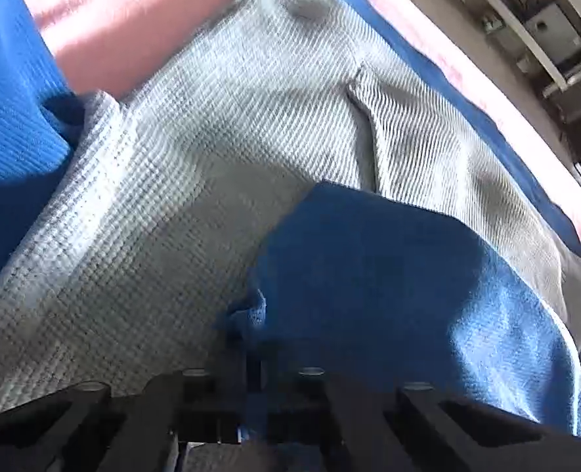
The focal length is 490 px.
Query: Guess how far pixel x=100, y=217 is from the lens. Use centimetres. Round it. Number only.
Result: 14
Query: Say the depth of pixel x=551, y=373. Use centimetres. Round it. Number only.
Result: 19
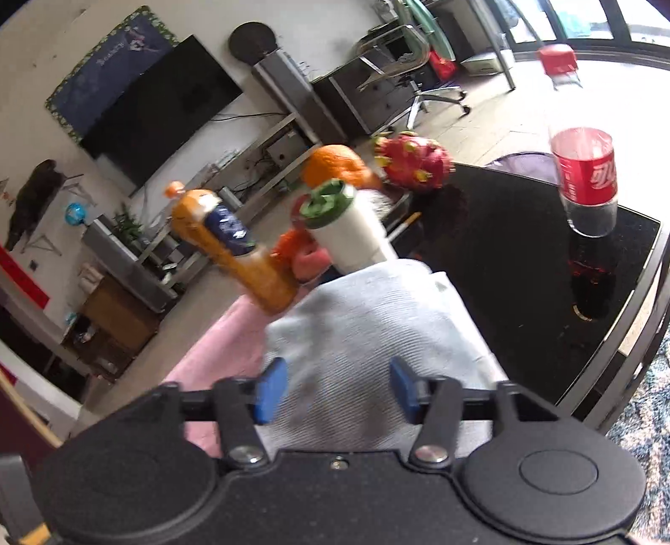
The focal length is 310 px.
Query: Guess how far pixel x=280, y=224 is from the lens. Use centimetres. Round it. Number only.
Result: 204
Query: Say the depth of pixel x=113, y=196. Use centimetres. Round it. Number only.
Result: 200
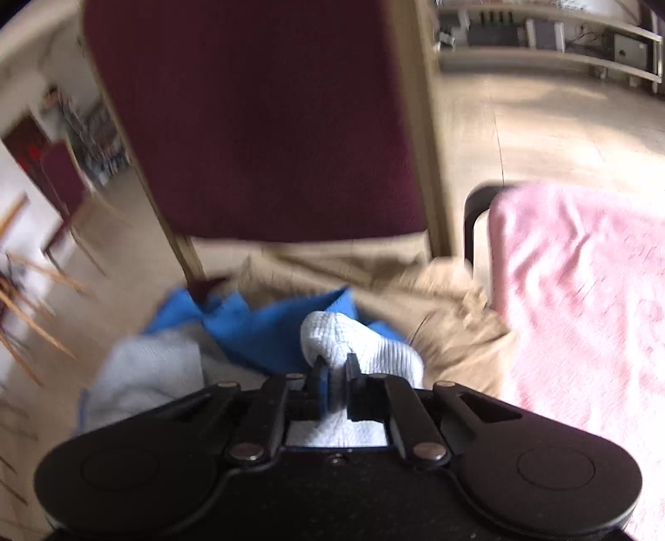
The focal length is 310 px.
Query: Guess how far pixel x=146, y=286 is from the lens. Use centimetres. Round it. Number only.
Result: 123
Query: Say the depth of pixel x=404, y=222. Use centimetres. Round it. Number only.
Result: 22
